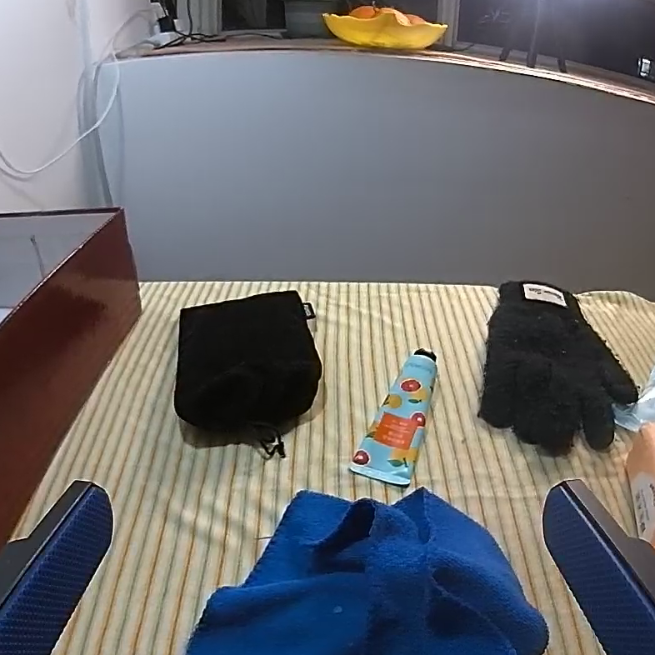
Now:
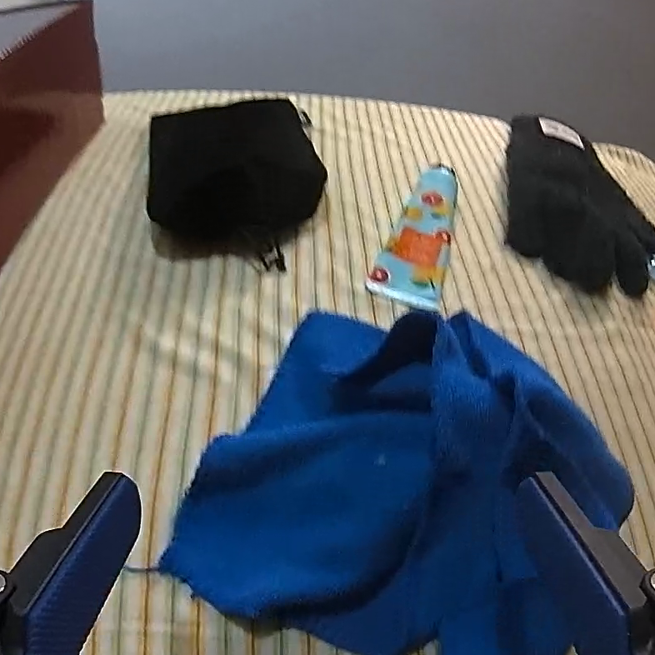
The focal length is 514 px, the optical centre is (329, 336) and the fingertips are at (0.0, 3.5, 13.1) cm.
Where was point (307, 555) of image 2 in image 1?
out of view
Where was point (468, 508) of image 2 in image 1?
[399, 645]
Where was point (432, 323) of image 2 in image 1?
[371, 510]
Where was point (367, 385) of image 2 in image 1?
[333, 553]
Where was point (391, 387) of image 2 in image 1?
[351, 554]
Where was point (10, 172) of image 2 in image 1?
[66, 359]
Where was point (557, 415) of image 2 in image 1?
[463, 579]
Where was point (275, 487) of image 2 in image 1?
[261, 625]
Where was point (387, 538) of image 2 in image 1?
out of view
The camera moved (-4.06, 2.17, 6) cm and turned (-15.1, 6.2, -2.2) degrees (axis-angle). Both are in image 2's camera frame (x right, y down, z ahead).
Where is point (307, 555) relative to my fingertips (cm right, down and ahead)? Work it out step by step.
Same point in image 1: out of view, so can't triangulate
Depth ≈ 15.5 cm
Right of the camera ≈ -0.7 cm
Down from the camera ≈ 7.1 cm
Offset = (right, down, depth) − fingertips = (-0.7, 7.1, 15.5) − (0.0, 3.5, 13.1) = (-0.7, 3.6, 2.4) cm
Between the fingers? no
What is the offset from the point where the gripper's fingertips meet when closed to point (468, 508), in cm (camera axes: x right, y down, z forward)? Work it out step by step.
Same point in image 1: (399, 645)
Lens distortion: large, but it mostly cancels out here
Corrected for the turn = (399, 645) rotated by (15.1, -6.2, 2.2) degrees = (330, 482)
Shift in x = 330 − 468 = -138 px
Pixels from centre = 330 − 329 = 1 px
Depth = (focal length × move right − pixels from centre × move ahead) ÷ shift = (514 × (-4.06) − 1 × 6) ÷ (-138) = (-2086.84 − 6) ÷ (-138) = -2092.84 ÷ (-138) = 15.2 cm
Right of the camera ≈ 4.4 cm
Down from the camera ≈ 5.4 cm
Offset = (right, down, depth) − fingertips = (4.4, 5.4, 15.2) − (0.0, 3.5, 13.1) = (4.4, 1.9, 2.1) cm
Between the fingers? no
